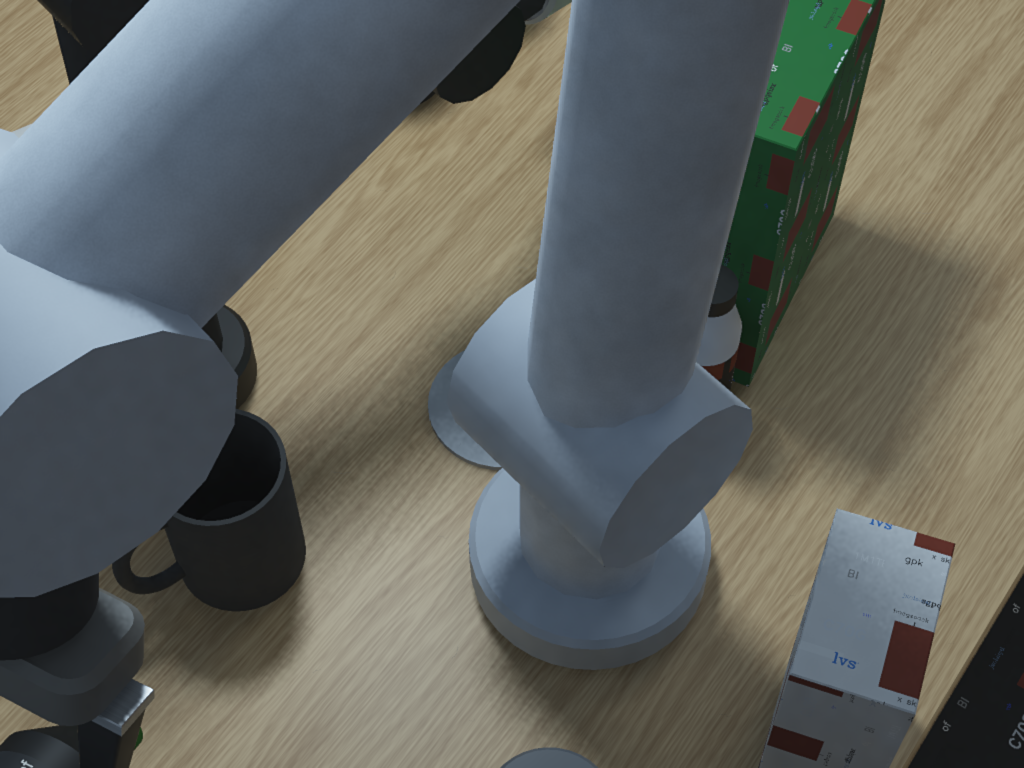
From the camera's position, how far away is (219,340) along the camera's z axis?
102.8 cm

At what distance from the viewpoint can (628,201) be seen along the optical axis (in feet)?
2.222

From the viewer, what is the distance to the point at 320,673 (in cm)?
94.9

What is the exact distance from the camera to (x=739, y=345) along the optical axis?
1031mm

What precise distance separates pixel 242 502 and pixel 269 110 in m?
0.549

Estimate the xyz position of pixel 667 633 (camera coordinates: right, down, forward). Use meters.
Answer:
(0.089, 0.143, 0.940)

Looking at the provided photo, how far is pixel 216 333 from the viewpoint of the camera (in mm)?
1019

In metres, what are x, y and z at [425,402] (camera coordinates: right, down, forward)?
(-0.056, 0.012, 1.056)

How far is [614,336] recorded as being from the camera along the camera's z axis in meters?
0.743

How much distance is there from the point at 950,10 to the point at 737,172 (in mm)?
657

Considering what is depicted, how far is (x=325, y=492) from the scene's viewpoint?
101.8cm

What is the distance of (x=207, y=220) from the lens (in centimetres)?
49.8

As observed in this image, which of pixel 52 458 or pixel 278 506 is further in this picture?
pixel 278 506

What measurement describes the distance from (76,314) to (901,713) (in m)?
0.443

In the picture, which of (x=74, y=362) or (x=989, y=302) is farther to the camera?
(x=989, y=302)

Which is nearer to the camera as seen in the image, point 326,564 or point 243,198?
point 243,198

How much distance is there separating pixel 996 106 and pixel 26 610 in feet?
2.841
